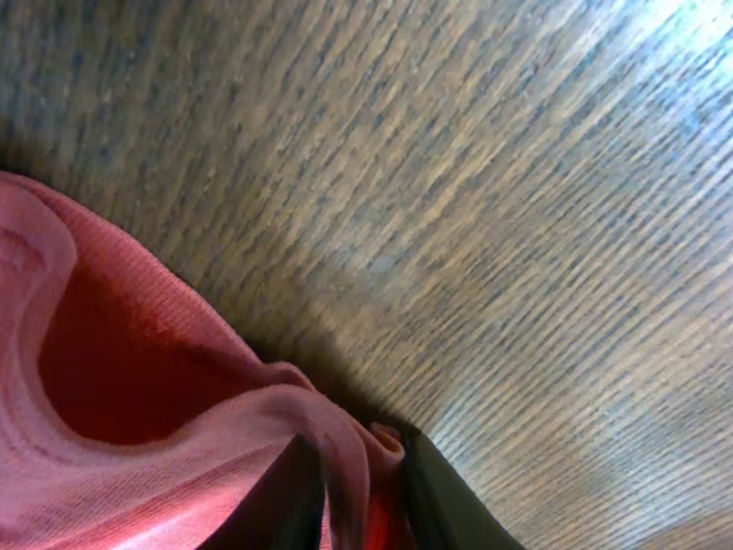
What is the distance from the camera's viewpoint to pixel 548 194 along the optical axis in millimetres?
61

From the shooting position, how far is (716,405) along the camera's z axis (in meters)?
0.086

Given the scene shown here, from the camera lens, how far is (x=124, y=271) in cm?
6.9

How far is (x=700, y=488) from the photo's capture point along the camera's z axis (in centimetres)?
10.3

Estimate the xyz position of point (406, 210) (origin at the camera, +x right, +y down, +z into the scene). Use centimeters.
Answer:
(0.5, -0.8, 6.3)

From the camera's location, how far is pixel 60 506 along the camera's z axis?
94 millimetres

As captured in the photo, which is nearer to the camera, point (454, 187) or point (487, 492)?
point (454, 187)

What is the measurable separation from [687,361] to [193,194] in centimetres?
7.9

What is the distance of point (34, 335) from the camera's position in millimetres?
75

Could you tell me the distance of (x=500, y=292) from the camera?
71 mm

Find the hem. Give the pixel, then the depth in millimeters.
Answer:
[333,414], 81 millimeters

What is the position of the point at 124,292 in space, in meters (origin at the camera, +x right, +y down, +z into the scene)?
(-0.035, 0.003, 0.071)

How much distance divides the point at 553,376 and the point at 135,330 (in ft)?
0.221

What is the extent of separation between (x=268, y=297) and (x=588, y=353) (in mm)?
51

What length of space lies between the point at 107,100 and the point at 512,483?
9.9 cm

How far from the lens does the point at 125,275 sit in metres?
0.070

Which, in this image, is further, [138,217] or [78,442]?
[78,442]
